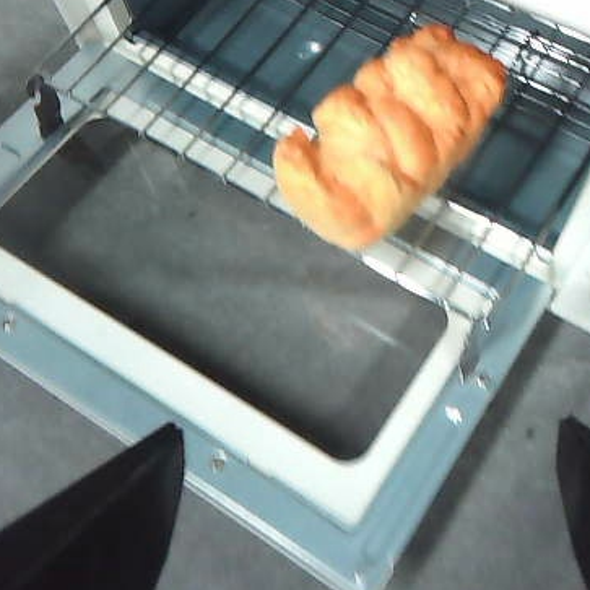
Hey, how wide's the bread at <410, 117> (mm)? 56 millimeters
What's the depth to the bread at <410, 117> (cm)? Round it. 29 centimeters
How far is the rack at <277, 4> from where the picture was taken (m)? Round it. 0.45 meters
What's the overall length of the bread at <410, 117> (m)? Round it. 0.10 meters
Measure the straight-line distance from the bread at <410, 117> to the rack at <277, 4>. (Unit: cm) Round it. 20 centimeters
